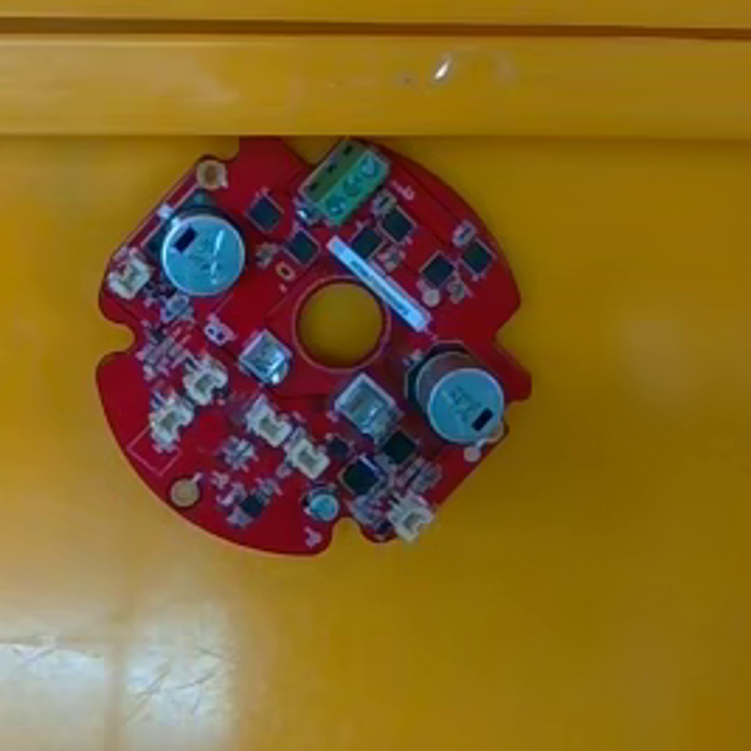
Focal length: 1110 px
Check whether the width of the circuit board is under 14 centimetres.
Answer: yep
